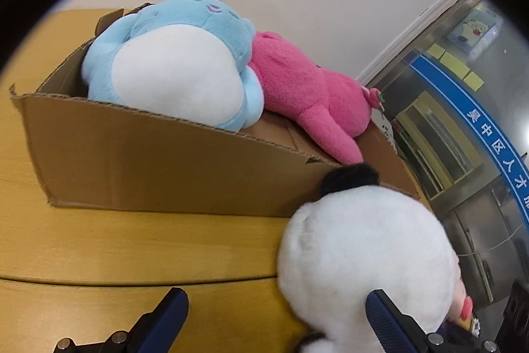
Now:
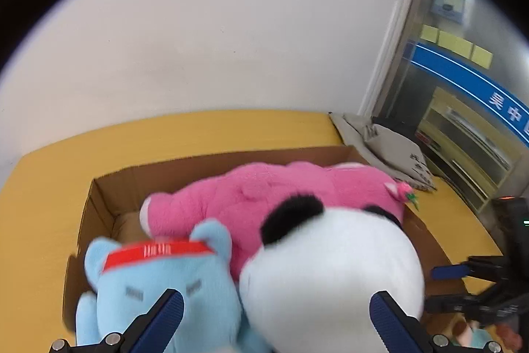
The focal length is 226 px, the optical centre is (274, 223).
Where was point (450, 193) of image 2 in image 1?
[409, 173]
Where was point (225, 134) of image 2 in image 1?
hidden
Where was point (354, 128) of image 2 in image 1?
hidden
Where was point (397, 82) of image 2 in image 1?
[390, 77]
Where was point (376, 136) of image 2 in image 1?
hidden
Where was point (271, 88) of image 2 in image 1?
[283, 33]
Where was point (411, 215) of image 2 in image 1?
[378, 130]
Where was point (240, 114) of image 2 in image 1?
hidden
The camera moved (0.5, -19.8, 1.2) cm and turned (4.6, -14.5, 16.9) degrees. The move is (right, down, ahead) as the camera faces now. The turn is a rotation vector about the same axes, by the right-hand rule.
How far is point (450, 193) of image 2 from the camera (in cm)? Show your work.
In image 1: (409, 173)
Lens distortion: too large to triangulate
Estimated depth ≈ 59.0 cm
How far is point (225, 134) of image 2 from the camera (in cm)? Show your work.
In image 1: hidden, so can't triangulate
Estimated depth ≈ 52.6 cm
